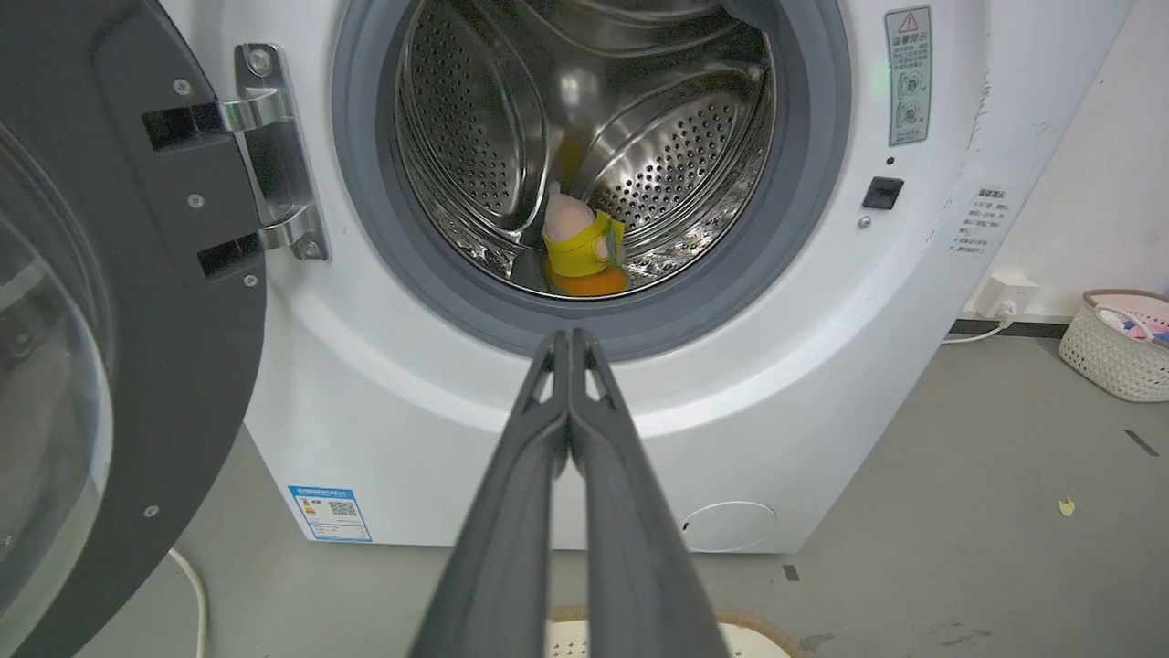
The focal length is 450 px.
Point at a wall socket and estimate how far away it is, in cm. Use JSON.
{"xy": [1008, 286], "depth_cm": 92.5}
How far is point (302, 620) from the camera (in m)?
0.490
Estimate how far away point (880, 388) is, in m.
0.388
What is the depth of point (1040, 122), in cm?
26.2
